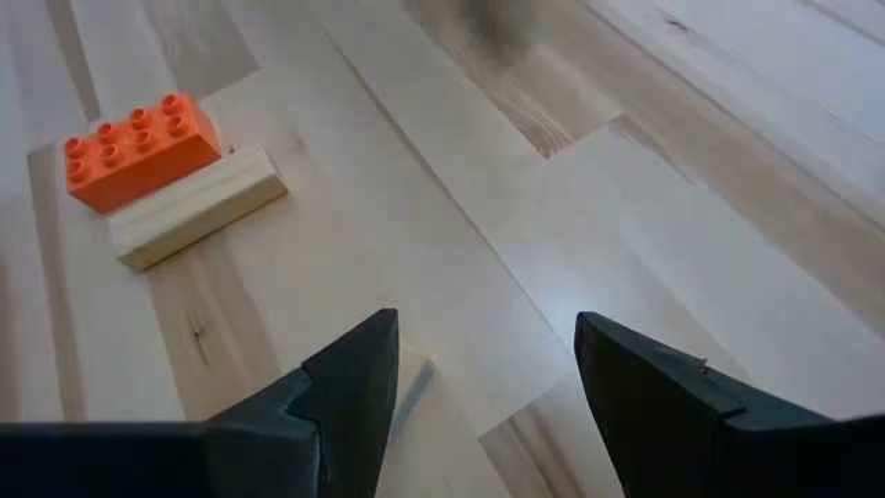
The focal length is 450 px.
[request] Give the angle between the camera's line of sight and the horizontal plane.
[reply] 62°.
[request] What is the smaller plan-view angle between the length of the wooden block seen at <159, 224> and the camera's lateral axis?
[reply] 28°.
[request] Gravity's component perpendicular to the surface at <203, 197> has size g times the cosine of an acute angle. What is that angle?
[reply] 2°.
